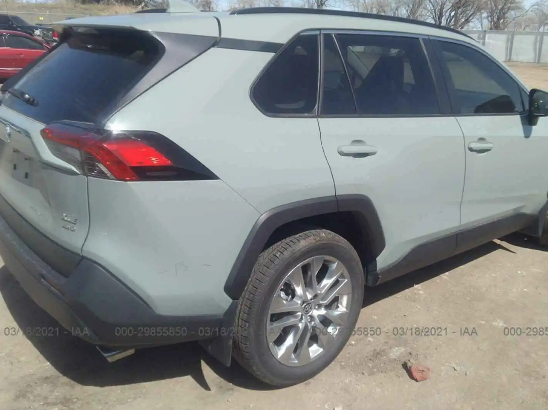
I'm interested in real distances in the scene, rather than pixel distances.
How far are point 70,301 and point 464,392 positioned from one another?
6.73 ft

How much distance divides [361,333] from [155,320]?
1.54m

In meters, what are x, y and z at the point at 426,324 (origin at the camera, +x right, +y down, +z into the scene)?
(1.00, 0.78, 3.60)

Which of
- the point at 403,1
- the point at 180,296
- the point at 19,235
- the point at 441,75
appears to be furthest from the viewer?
the point at 403,1

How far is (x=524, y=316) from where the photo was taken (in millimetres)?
3696

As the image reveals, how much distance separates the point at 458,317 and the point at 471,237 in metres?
0.55

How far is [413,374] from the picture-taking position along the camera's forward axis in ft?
10.1

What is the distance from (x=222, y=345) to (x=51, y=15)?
45203 millimetres

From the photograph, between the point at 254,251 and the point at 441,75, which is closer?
the point at 254,251

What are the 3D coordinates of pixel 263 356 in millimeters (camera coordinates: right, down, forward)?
(-50, 740, 2726)

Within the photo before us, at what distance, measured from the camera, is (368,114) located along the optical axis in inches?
118

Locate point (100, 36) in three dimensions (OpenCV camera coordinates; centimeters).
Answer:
(-84, -82, 272)

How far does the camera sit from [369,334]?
137 inches

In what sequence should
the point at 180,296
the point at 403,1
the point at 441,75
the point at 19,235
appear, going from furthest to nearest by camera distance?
1. the point at 403,1
2. the point at 441,75
3. the point at 19,235
4. the point at 180,296

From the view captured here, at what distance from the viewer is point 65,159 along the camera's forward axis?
2.37m

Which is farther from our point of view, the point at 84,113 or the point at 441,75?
the point at 441,75

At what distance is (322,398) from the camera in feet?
9.50

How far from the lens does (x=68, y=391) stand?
293 cm

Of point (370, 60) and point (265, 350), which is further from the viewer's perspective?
point (370, 60)

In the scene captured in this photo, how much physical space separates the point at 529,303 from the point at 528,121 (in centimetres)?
133

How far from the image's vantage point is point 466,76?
3.75 m

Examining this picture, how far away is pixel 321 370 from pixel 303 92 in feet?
4.91

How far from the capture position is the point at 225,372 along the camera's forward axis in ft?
10.2
